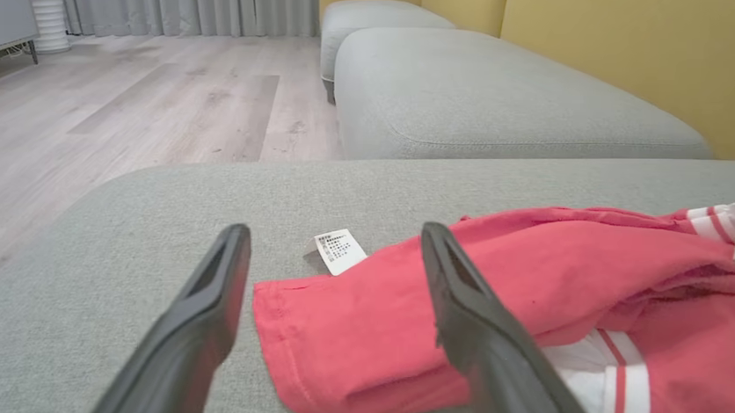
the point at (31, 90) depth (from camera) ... 190.2 centimetres.
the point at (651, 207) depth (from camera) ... 38.6 centimetres.
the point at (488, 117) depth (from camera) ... 69.7 centimetres.
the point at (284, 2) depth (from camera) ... 337.0 centimetres.
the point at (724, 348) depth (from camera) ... 20.6 centimetres.
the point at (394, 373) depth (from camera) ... 18.8 centimetres.
